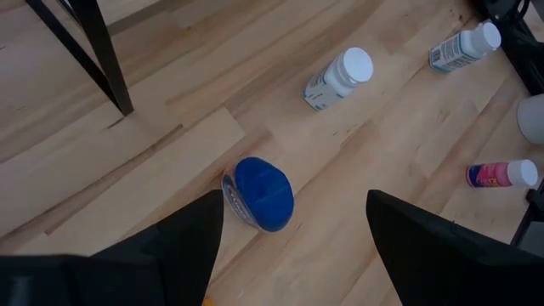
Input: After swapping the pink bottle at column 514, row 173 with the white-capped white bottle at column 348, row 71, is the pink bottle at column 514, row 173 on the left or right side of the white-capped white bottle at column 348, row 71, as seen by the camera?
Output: Left
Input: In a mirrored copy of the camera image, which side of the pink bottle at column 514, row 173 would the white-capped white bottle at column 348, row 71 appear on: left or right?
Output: Right
